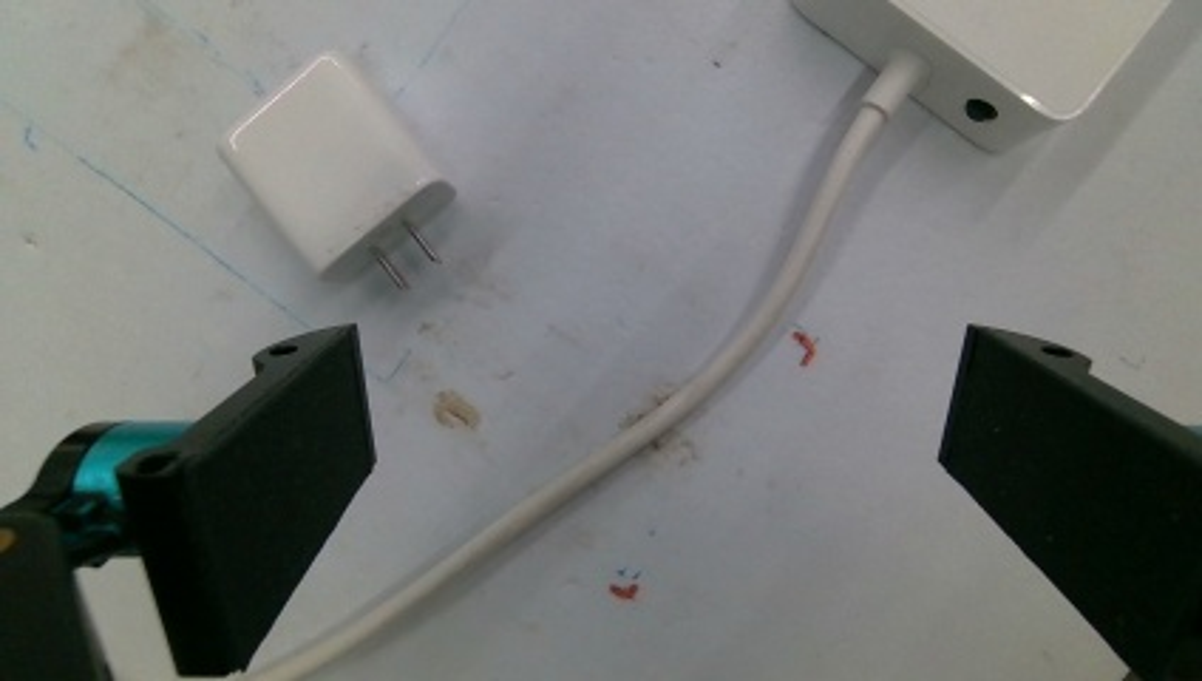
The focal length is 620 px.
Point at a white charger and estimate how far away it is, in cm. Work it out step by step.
Pixel: (324, 154)
Edges: (285, 232), (409, 133)
Size in the image = √((409 - 285)² + (232 - 133)²) = 159 px
Actual size ≈ 4.5 cm
Depth = focal length × actual size / size in the image = 620 × 4.5 / 159 = 17.5 cm
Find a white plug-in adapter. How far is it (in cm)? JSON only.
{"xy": [1024, 58], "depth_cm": 16.2}
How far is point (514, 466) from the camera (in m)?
0.199
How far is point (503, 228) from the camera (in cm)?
19.7
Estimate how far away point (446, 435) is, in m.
0.199
